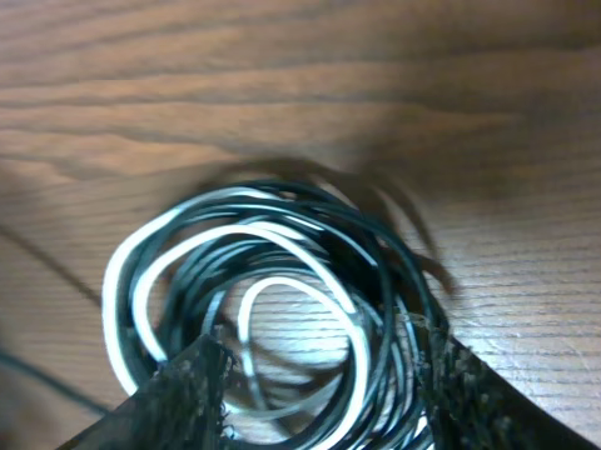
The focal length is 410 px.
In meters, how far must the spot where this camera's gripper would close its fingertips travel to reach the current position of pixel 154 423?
0.042

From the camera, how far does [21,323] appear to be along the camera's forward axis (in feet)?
0.729

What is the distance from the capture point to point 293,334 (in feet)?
0.554

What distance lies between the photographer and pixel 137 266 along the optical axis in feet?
0.581

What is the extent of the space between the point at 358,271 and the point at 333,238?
0.050ft

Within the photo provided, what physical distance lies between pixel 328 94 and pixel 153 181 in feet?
0.291

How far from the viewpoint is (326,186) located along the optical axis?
0.160 metres

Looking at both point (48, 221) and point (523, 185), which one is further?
point (48, 221)

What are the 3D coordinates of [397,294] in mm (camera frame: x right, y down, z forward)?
(34, 25, 143)

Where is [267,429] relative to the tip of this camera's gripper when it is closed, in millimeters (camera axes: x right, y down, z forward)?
(-18, 54, 81)

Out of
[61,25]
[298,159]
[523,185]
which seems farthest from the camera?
[61,25]

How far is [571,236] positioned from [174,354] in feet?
0.516

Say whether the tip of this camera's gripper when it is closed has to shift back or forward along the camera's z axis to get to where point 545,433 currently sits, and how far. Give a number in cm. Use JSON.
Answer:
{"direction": "back", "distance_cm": 4.2}

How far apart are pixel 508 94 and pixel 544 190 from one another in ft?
0.116

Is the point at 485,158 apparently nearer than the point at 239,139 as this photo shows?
Yes

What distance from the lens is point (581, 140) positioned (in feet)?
0.429

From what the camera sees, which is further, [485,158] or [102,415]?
[102,415]

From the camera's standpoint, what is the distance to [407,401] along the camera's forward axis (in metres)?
0.145

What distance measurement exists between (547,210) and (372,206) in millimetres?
61

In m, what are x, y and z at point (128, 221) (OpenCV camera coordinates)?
(-0.081, -0.002, 0.193)

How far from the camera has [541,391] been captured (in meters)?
0.141

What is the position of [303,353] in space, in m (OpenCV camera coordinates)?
(0.001, 0.053, 0.168)

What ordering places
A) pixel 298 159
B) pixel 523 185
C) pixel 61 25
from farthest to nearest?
1. pixel 61 25
2. pixel 298 159
3. pixel 523 185

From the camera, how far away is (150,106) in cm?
18.4

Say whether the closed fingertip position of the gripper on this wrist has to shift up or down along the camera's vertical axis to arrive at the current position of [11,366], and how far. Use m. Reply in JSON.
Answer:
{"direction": "down", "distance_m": 0.044}

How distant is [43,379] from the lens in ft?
0.725

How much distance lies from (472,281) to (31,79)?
22.5cm
